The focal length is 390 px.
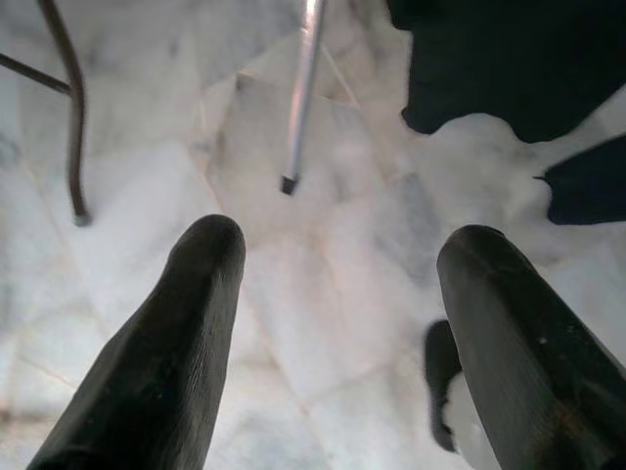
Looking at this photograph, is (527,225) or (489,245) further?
(527,225)

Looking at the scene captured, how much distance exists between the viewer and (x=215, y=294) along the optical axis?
7.3cm

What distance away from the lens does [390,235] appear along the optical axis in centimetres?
64.0

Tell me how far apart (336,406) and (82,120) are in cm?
58.1

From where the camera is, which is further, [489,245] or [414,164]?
[414,164]

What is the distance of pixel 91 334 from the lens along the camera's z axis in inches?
25.64

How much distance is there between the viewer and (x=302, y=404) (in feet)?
1.989

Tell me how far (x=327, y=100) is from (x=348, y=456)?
57.6 centimetres

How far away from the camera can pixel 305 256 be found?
25.34 inches

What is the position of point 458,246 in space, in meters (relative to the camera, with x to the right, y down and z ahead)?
(0.034, 0.002, 0.096)

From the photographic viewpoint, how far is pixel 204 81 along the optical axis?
0.717 meters

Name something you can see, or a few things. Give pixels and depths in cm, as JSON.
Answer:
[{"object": "rack leg", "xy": [301, 93], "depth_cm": 53.5}, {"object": "marble floor", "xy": [323, 275], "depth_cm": 63.7}]

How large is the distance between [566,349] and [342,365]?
0.580m

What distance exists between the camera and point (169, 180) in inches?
26.88

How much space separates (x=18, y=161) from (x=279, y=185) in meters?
0.490

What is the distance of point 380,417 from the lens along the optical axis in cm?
59.6

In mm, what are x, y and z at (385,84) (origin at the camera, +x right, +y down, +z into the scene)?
(119, -263, 680)

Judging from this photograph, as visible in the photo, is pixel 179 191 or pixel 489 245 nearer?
pixel 489 245
